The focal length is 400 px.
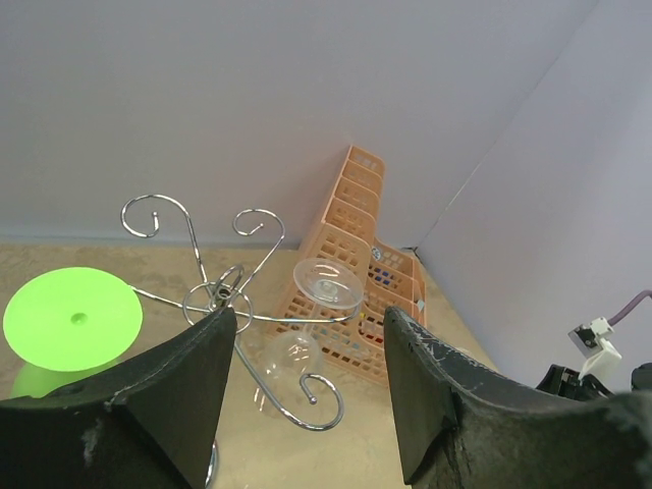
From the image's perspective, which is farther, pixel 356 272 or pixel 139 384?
pixel 356 272

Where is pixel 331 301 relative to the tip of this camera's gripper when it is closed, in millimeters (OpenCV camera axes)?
(9, 22, 203)

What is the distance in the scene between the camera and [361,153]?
2.688ft

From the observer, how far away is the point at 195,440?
0.101 m

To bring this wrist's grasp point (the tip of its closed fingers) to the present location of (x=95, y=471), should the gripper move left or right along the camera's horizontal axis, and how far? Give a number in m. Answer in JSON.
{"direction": "left", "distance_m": 0.027}

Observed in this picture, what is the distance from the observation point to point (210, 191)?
771mm

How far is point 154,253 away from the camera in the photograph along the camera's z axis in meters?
0.754

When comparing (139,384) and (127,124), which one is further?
(127,124)

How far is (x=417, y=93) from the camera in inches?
31.33

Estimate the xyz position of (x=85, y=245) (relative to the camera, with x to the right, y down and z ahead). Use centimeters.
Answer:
(-44.0, -0.5, 70.1)

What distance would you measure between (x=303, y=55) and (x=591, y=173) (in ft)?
2.045

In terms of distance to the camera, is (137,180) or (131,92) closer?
(131,92)

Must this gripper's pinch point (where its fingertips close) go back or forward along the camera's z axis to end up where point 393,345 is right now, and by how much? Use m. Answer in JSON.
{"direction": "back", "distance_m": 0.023}

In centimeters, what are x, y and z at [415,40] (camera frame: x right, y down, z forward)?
(15.1, -37.4, 70.7)

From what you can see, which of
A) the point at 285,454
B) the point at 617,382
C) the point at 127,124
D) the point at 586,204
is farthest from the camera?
the point at 586,204

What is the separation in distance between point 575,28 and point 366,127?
19.47 inches

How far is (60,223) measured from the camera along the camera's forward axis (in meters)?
0.694

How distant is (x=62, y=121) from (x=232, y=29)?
28.8 centimetres

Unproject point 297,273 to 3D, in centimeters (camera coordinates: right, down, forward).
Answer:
(-3.0, 2.3, 36.0)

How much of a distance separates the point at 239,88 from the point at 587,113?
0.704 metres

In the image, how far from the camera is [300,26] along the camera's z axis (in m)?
0.616

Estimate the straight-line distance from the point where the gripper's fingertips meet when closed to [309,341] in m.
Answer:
0.274

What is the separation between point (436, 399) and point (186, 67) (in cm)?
64.6

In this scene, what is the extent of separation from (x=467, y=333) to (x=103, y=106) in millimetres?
893

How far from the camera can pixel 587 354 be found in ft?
1.546

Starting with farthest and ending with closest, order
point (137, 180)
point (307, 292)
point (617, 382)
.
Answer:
point (617, 382)
point (137, 180)
point (307, 292)

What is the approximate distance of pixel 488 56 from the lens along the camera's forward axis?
795 millimetres
